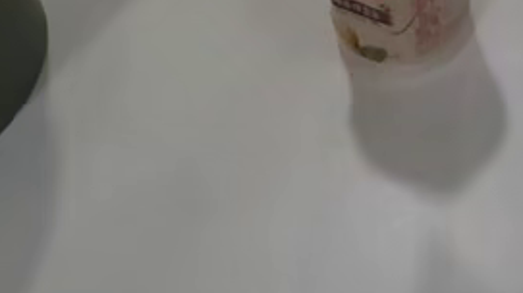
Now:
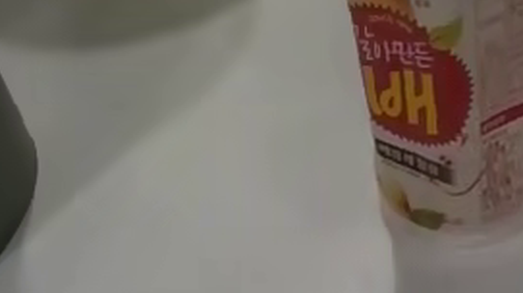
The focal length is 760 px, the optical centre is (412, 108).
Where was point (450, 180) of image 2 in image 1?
[389, 22]
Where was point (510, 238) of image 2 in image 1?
[441, 65]
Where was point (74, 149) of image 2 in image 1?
[75, 5]
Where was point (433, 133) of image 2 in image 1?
out of view
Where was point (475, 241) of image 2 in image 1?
[413, 69]
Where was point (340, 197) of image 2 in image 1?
[304, 37]
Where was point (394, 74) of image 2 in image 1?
out of view
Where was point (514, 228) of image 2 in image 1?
[444, 57]
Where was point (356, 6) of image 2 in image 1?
out of view
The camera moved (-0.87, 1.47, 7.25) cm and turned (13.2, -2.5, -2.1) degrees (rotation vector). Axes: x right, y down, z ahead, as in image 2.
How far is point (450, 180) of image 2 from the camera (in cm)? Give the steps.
Match in image 1: (389, 22)
Lens distortion: small
Without the rotation = (389, 22) rotated by (-13.2, 2.5, 2.1) degrees = (422, 198)
Parallax in x = 422 − 450 = -28 px
Pixels from centre = 422 − 412 = 10 px
Depth = (focal length × move right − pixels from centre × move ahead) ÷ parallax = (760 × (-0.87) − 10 × 7.25) ÷ (-28) = (-661.2 − 72.5) ÷ (-28) = -733.7 ÷ (-28) = 26.2 cm
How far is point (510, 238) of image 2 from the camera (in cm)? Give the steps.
Match in image 1: (441, 65)
Lens distortion: small
Without the rotation = (441, 65) rotated by (-13.2, 2.5, 2.1) degrees = (473, 243)
Parallax in x = 473 − 510 = -37 px
Pixels from centre = 473 − 412 = 61 px
Depth = (focal length × move right − pixels from centre × move ahead) ÷ parallax = (760 × (-0.87) − 61 × 7.25) ÷ (-37) = (-661.2 − 442.25) ÷ (-37) = -1103.45 ÷ (-37) = 29.8 cm
